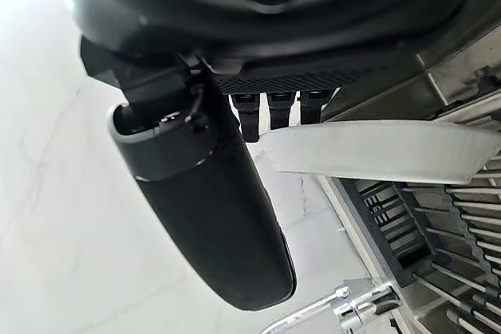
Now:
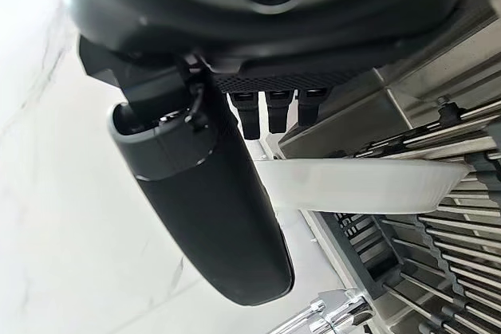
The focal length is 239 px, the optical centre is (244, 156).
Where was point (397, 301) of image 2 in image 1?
[427, 291]
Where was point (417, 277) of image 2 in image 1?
[450, 267]
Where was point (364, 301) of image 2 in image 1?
[391, 291]
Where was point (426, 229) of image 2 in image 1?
[461, 214]
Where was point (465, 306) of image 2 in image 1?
[498, 295]
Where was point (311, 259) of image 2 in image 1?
[338, 248]
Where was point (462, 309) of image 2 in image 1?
[494, 298]
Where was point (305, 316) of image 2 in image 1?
[330, 300]
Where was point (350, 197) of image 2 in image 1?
[380, 166]
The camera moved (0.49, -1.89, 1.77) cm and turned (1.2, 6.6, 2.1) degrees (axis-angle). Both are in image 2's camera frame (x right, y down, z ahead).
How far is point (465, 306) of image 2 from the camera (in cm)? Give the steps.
Same point in image 1: (498, 295)
Lens distortion: too large to triangulate
Depth by eye ≈ 24.6 cm
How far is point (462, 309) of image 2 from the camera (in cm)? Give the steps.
Same point in image 1: (494, 298)
Lens distortion: too large to triangulate
Depth by eye ≈ 24.8 cm
